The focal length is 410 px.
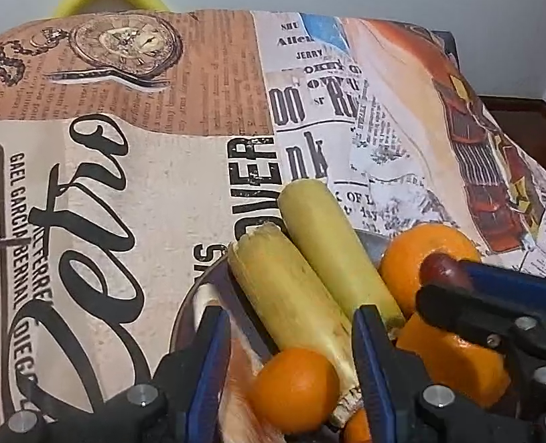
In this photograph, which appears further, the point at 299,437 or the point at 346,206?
the point at 346,206

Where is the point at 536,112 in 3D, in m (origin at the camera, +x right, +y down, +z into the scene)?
(1.445, -0.596, 1.871)

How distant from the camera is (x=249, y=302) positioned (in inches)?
8.60

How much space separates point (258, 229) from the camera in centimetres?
22.5

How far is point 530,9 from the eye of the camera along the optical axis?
140.1 cm

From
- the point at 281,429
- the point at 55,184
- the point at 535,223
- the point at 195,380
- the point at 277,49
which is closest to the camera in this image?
the point at 195,380

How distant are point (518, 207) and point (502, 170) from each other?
2.28 inches

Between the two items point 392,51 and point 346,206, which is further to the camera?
point 392,51

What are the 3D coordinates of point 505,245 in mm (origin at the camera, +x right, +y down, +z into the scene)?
(189, 20, 298)

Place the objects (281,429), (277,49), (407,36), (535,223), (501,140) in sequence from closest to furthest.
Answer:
(281,429), (535,223), (501,140), (277,49), (407,36)

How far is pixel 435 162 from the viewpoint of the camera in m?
0.351

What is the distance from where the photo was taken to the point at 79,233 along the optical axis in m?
0.249

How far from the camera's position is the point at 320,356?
0.588ft

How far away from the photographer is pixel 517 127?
1716 mm

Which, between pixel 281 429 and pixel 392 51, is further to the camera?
pixel 392 51

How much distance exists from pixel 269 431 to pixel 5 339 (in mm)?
162

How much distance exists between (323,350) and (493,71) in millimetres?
1913

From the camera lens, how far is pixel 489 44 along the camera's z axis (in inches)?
59.18

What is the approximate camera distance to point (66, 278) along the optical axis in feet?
0.735

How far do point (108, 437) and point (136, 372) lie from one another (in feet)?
0.474

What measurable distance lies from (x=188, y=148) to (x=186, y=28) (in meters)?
0.210

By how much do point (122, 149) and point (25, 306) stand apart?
0.492 feet

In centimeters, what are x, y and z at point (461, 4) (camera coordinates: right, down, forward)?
(73.0, -85.2, 132.6)
